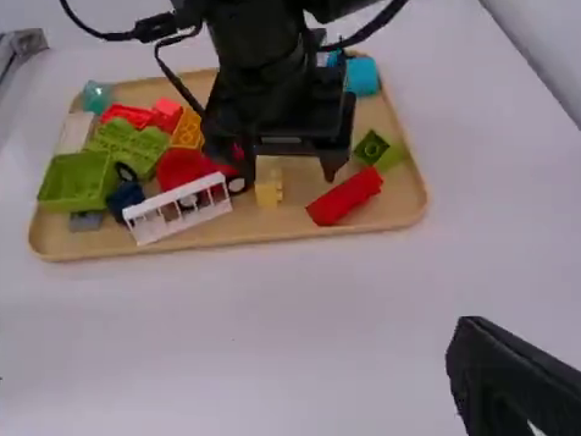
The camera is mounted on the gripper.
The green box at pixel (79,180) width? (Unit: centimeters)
The width of the green box at pixel (79,180) is 7.4 centimeters.
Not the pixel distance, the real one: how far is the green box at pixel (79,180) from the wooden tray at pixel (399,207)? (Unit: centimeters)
The real-world distance between the green box at pixel (79,180) and the wooden tray at pixel (399,207) is approximately 31.4 centimeters.
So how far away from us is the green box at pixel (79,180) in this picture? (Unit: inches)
Along the camera's viewing axis, the green box at pixel (79,180) is 19.4 inches out.
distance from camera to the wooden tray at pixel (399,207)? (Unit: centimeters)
From the lens, the wooden tray at pixel (399,207) is about 43.3 centimeters away.
